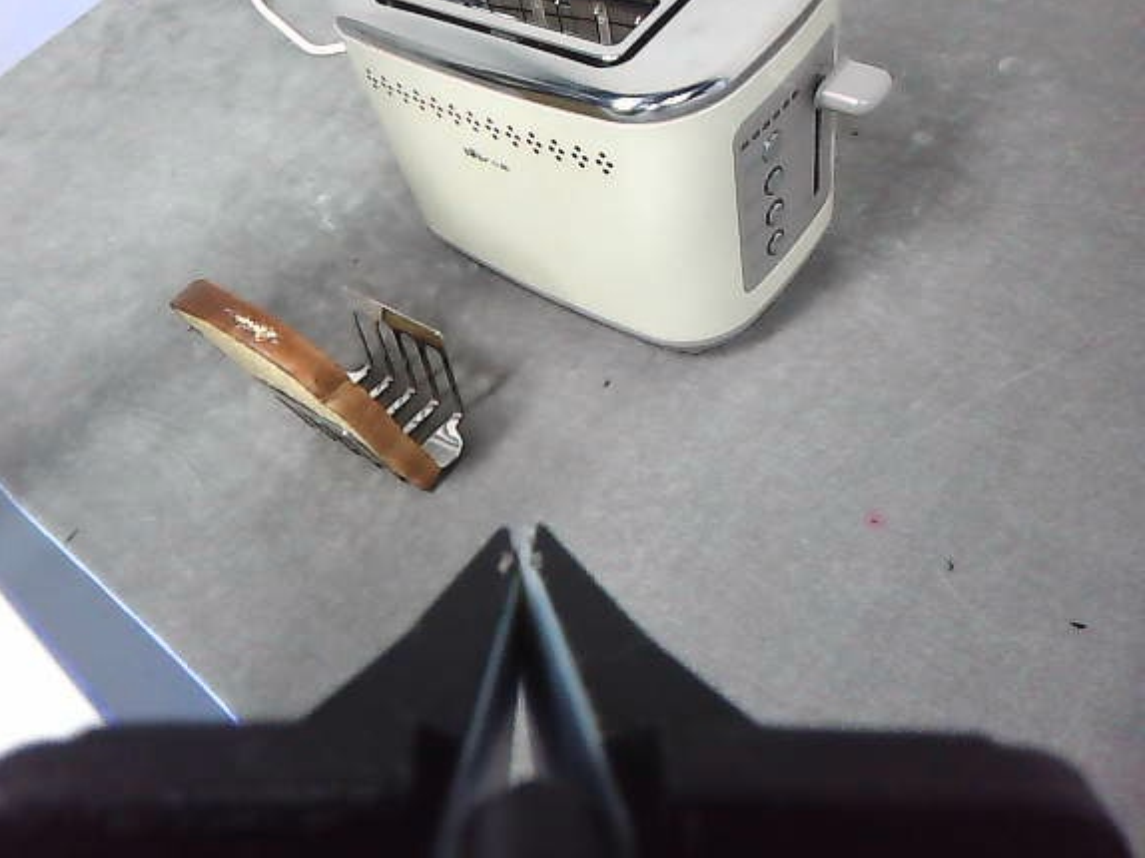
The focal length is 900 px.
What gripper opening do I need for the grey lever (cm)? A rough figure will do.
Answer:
3 cm
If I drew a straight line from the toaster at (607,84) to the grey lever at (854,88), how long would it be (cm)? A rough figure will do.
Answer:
12 cm
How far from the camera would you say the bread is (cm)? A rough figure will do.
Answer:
38 cm
